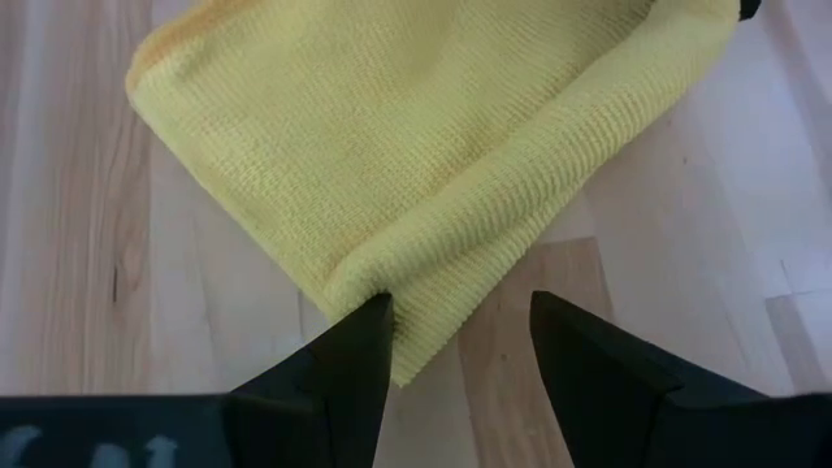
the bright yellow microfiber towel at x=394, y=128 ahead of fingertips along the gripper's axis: 3.9 cm
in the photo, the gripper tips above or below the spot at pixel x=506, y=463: above
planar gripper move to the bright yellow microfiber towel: left 1.8 cm, up 4.3 cm
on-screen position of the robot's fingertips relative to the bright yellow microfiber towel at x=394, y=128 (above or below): below
